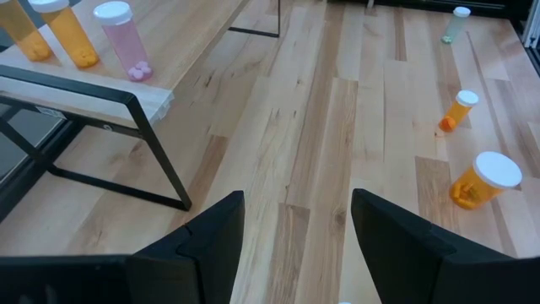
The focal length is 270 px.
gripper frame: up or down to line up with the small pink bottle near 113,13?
Up.

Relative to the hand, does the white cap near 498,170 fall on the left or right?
Right.

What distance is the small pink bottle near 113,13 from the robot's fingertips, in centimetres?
About 20.8 centimetres.

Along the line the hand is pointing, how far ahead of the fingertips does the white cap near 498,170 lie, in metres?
About 0.177 metres.

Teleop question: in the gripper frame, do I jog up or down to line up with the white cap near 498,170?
Down.

